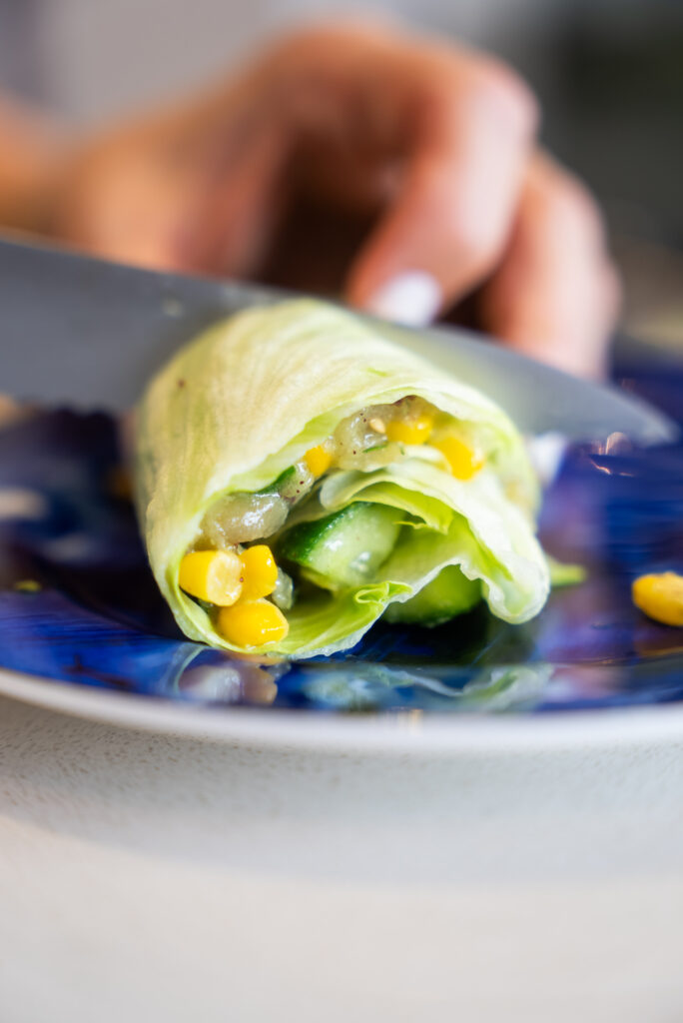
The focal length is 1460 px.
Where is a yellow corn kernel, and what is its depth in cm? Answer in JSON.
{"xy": [252, 623], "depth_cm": 18.8}
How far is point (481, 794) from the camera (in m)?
0.182
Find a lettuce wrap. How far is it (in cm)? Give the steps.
Pixel: (329, 487)
Edge pixels: (138, 438), (537, 542)
Apparent span = √((537 − 138)² + (542 − 438)²) = 412 px
Real span ≈ 5.6 cm
Depth = focal length × real span / apparent span = 1460 × 5.6 / 412 = 19.8 cm
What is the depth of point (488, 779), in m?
0.183
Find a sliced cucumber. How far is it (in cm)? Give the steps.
Pixel: (344, 542)
Edge pixels: (282, 556), (403, 520)
Apparent span = √((403 − 282)² + (556 − 520)²) = 126 px
Real span ≈ 1.7 cm
Depth = focal length × real span / apparent span = 1460 × 1.7 / 126 = 19.7 cm
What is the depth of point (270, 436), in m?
0.193
